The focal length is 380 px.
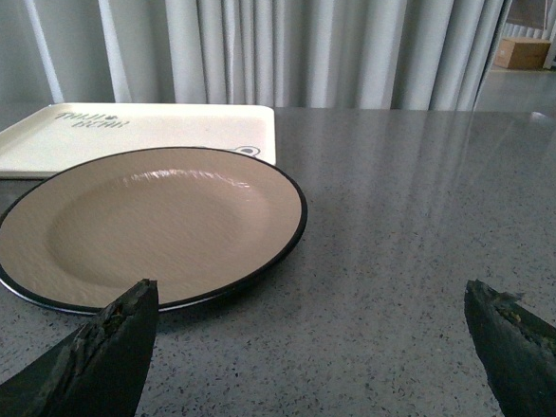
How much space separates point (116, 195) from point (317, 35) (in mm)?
481

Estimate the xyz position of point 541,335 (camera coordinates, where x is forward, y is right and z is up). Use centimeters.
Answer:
(7.7, 5.4, -2.6)

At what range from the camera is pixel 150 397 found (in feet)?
0.675

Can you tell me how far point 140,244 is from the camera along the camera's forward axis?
29.5 cm

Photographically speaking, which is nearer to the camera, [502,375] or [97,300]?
[502,375]

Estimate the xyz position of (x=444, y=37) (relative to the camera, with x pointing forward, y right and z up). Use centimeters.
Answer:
(64.7, 28.6, 29.4)

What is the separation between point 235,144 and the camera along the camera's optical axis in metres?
0.531

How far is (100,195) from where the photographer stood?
32.8 centimetres

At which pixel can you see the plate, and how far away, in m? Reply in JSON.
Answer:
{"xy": [149, 222], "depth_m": 0.320}

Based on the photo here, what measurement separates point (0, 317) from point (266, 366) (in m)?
0.186

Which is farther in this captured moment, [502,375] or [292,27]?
[292,27]

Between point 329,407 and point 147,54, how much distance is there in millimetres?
660

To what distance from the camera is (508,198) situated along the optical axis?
0.419 meters

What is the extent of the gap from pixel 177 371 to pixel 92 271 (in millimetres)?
98

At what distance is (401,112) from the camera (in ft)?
2.300

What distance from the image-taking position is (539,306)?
275 millimetres

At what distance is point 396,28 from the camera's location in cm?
63.8

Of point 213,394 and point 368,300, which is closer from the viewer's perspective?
point 213,394
